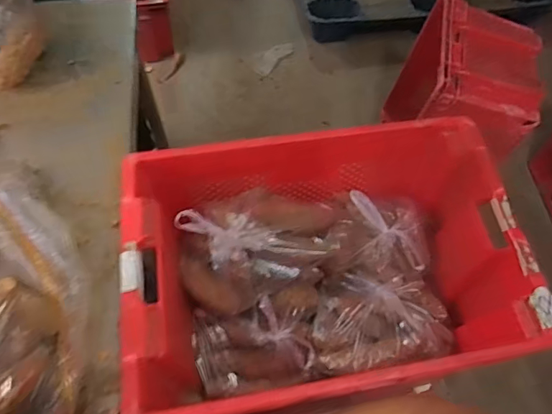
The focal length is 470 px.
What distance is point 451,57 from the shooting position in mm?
1273

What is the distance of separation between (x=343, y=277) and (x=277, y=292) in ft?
0.471

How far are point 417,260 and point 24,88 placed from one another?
82.4 centimetres

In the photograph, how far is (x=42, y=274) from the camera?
66.3 cm

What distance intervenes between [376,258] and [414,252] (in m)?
0.094

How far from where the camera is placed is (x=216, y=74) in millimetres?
2209

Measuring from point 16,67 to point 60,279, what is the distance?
45.7 centimetres

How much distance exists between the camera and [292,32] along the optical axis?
2.422 meters

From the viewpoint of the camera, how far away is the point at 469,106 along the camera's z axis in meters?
1.450

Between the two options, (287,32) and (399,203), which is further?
(287,32)

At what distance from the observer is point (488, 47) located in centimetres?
139.9

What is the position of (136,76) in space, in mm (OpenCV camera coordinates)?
(-278, -263, 950)

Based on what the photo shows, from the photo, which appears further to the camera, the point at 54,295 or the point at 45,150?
the point at 45,150

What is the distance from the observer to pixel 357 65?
219.6cm

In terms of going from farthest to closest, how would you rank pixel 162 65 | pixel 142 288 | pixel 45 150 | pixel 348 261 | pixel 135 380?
1. pixel 162 65
2. pixel 348 261
3. pixel 45 150
4. pixel 142 288
5. pixel 135 380

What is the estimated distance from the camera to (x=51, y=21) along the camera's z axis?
99.4cm

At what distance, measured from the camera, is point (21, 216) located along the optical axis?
2.304 feet

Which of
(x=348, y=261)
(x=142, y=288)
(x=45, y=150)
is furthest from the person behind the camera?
(x=348, y=261)

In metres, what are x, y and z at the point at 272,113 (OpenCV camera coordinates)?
(-0.008, -0.440, 2.191)

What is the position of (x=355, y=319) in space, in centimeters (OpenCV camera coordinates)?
(15.8, 22.0, 90.9)

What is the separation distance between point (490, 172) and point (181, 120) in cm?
135.0

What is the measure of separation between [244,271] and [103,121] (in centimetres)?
37.4

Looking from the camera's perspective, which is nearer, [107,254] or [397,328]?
[107,254]
